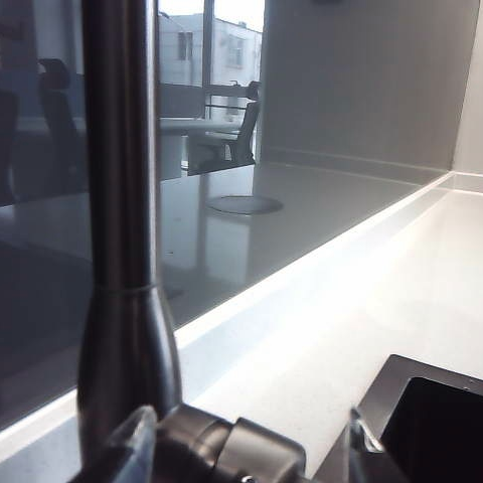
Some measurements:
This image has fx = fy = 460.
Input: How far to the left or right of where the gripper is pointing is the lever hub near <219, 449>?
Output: 0.018 meters left
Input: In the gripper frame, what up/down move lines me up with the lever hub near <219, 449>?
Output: 0.067 meters down
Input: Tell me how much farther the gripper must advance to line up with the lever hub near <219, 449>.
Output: 0.045 meters
